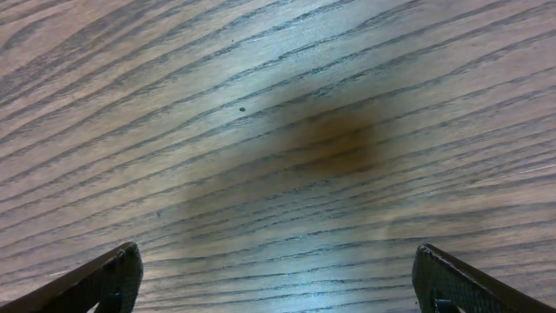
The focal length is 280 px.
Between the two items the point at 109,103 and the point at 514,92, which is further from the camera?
the point at 109,103

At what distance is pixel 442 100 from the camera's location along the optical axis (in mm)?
112

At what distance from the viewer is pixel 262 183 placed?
127 millimetres

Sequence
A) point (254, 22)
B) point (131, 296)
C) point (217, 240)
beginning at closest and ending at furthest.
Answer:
point (131, 296) → point (254, 22) → point (217, 240)

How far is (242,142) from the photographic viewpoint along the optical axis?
0.409ft

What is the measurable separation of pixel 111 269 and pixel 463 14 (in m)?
0.15

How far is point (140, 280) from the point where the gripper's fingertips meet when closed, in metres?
0.05

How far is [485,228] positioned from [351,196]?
5.8 cm

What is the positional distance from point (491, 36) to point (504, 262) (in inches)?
3.69

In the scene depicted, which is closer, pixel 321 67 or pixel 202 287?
pixel 321 67

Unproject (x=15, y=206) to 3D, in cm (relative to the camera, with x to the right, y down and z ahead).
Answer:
(-13.5, 2.7, 14.5)

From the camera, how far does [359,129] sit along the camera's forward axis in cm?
11.8

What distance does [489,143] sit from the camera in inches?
4.43

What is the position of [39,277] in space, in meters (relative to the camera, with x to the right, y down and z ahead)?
(-0.129, 0.067, 0.152)

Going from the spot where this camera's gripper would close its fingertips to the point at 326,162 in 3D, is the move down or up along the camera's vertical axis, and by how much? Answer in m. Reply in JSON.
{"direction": "up", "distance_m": 0.032}

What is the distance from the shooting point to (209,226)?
134mm

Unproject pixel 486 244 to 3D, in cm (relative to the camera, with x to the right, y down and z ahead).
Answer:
(9.1, 3.9, 12.0)

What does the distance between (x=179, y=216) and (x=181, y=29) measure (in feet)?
0.28

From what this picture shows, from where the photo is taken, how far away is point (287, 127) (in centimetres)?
12.1

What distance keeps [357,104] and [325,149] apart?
2.3cm

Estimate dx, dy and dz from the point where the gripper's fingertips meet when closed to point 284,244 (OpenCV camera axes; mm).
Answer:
(4, 7, 37)

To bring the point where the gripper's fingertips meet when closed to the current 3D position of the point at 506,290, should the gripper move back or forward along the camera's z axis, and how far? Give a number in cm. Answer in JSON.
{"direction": "back", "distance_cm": 3.2}

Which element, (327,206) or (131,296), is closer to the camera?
(131,296)

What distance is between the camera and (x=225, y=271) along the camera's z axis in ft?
0.45

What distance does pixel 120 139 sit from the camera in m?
0.13

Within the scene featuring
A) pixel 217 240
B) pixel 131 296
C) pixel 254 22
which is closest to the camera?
pixel 131 296

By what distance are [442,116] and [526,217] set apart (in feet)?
0.18
